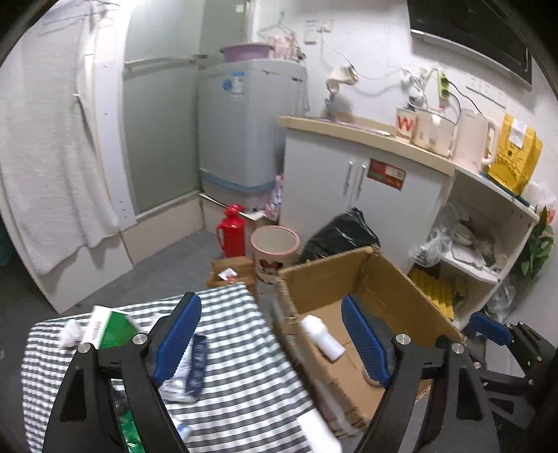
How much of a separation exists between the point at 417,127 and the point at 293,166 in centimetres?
56.5

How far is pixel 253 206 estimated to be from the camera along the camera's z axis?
1.112 meters

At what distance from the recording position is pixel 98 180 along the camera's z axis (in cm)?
73.2

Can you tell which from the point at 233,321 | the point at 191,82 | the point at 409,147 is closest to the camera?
the point at 233,321

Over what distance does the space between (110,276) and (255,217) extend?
0.920 m

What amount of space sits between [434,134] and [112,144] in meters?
1.343

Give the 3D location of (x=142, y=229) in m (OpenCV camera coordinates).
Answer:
(-0.746, -0.056, 1.096)

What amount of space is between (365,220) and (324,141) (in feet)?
1.185

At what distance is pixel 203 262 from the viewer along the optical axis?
1202 mm

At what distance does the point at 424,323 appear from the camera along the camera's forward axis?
0.288 m

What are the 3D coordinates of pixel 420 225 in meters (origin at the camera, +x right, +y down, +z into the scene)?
(0.556, -0.050, 0.663)

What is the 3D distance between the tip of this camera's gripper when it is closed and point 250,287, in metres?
0.716

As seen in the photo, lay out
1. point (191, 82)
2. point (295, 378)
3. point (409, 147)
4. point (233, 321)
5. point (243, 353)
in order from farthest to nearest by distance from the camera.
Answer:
1. point (191, 82)
2. point (409, 147)
3. point (233, 321)
4. point (243, 353)
5. point (295, 378)

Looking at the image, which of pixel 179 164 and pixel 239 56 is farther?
pixel 179 164

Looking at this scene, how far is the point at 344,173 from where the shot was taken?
31.13 inches

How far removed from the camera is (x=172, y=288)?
1.029m

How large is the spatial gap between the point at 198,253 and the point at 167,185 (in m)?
0.454

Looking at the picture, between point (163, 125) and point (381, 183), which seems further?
point (163, 125)

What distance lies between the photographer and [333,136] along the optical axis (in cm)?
74.3

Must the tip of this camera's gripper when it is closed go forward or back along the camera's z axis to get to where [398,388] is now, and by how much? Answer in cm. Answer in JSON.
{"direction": "back", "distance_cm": 8.3}

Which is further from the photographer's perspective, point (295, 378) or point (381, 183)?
point (381, 183)

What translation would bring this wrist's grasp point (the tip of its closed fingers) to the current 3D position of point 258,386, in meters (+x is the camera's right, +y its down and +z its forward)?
(-0.018, 0.182, 0.132)

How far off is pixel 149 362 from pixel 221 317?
31.5 centimetres

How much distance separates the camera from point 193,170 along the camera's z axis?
1.223m

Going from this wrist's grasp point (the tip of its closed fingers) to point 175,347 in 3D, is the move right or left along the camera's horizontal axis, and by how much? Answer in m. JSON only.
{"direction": "left", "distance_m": 0.040}

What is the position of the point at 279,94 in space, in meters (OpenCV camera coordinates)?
(0.038, -0.674, 0.840)

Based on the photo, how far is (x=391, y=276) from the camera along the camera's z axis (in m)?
0.358
